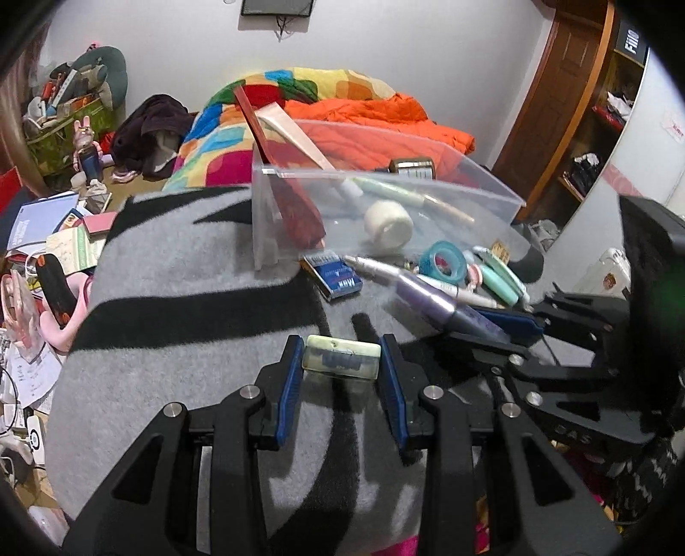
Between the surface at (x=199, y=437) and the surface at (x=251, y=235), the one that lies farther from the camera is the surface at (x=251, y=235).
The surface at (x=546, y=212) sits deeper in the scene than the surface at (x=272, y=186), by 45 in.
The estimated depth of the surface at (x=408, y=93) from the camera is 60 in.
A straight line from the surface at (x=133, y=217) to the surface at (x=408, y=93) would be 77 in long.
